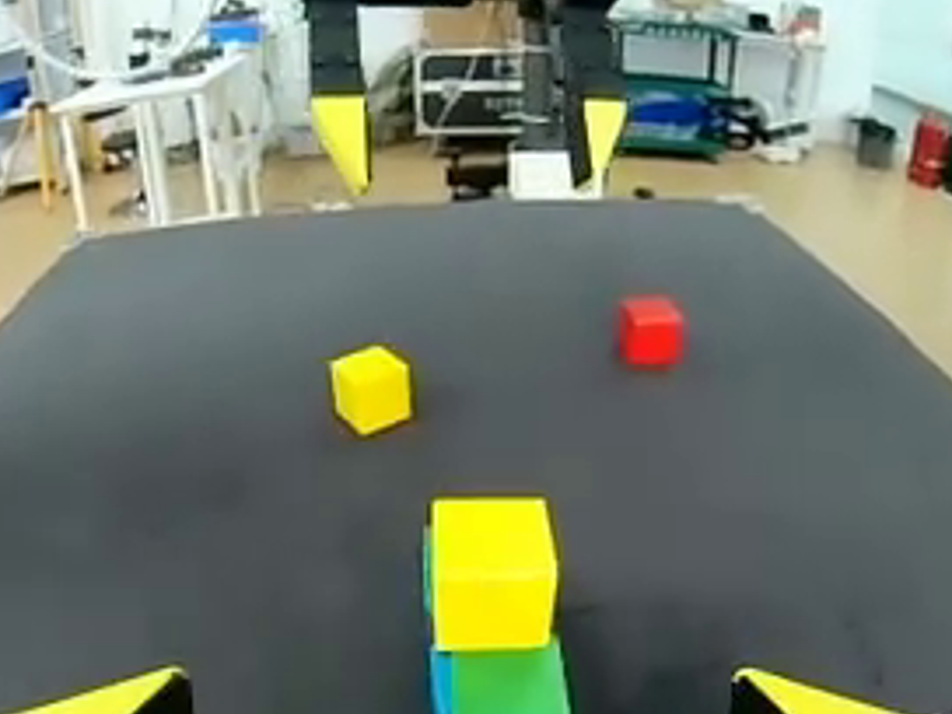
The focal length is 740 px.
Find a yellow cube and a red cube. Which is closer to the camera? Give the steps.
Yellow cube: pixel (491, 544), depth ≈ 18.4 cm
Red cube: pixel (649, 316), depth ≈ 42.6 cm
Comparison: 18.4 < 42.6
Answer: yellow cube
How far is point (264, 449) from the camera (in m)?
0.36
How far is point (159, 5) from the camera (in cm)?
348.7
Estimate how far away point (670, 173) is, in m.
3.56
